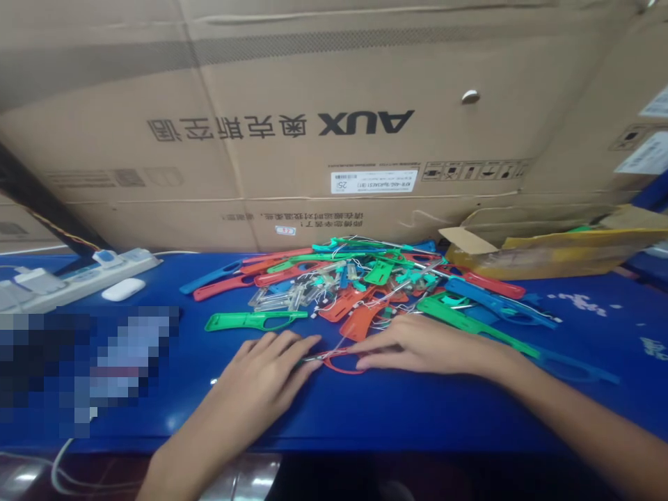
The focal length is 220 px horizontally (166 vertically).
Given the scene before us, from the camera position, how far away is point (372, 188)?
0.404 metres

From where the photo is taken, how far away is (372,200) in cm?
42.4

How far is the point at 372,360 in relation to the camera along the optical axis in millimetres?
262

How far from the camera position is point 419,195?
41.8cm

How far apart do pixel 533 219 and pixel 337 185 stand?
39.5cm

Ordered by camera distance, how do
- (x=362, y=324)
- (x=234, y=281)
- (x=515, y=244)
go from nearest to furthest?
(x=362, y=324), (x=515, y=244), (x=234, y=281)

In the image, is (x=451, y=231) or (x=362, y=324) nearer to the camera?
(x=362, y=324)

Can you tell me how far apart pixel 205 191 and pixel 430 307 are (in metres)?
0.470

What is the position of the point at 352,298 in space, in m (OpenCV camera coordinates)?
(0.029, 0.105, 0.371)

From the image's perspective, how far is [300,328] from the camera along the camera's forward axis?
33.7 centimetres

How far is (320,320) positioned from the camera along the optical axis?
1.128 ft

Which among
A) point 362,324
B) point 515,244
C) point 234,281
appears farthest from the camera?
point 234,281

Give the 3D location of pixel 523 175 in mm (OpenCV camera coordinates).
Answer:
(319, -169, 402)

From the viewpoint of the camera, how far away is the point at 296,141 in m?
0.337

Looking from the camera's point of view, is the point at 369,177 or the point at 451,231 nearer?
the point at 369,177

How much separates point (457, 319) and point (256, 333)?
298 mm

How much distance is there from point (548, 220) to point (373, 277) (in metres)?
0.389

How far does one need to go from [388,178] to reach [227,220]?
1.083ft

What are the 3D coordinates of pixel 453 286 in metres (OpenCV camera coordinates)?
(0.200, 0.081, 0.393)

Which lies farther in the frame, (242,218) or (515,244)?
(242,218)

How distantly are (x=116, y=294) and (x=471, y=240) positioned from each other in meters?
0.638

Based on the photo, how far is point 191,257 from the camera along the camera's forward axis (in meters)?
0.506

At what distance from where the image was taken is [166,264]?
472 mm
